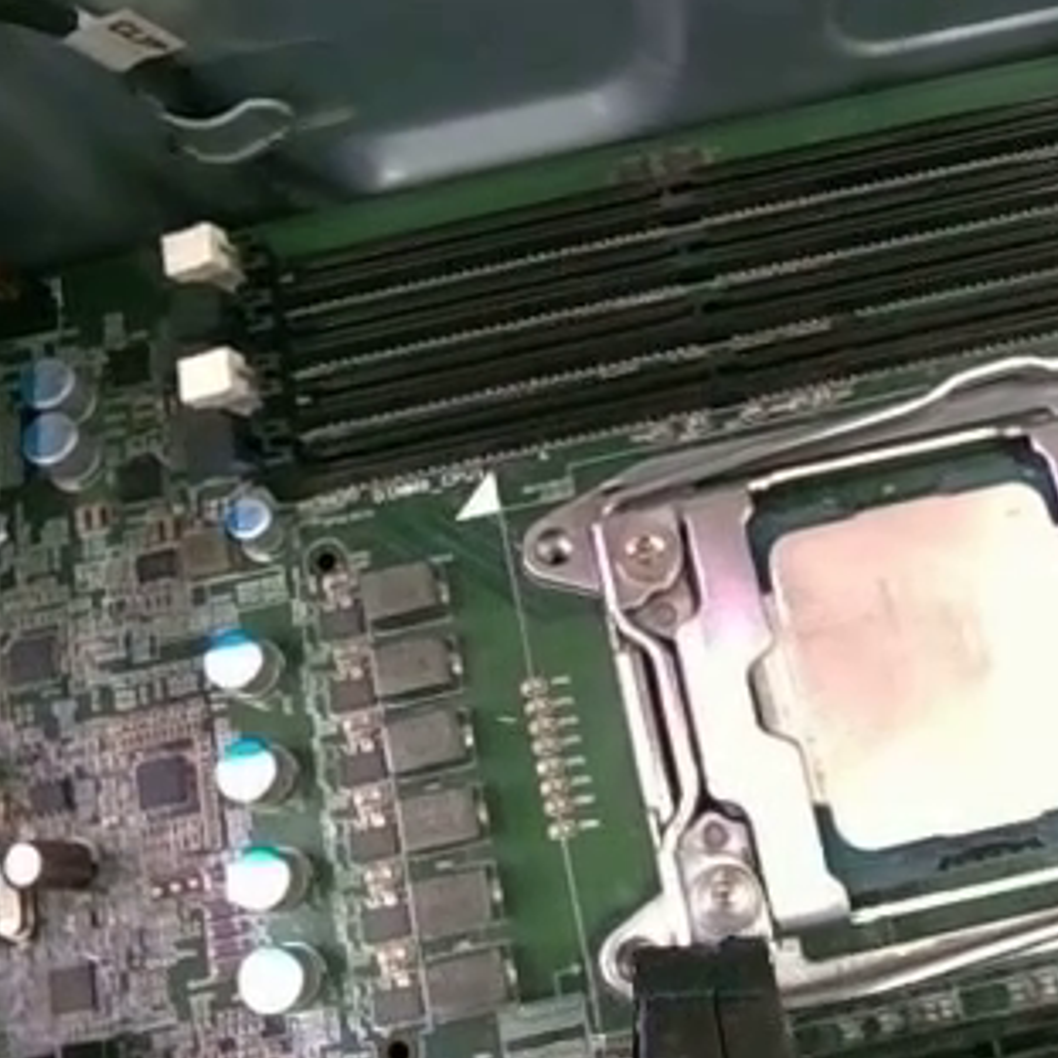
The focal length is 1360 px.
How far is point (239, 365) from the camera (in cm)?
18.5
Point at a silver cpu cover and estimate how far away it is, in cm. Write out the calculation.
Position in the image: (1015, 644)
Edge pixels: (878, 413), (1012, 955)
Size in pixels = sqrt((1012 - 878)^2 + (955 - 413)^2) = 558 px
Physical size ≈ 7.4 cm
Distance from the camera = focal length * physical size / size in pixels = 1360 * 7.4 / 558 = 18.0 cm
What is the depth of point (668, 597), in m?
0.18
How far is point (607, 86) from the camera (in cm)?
20.4
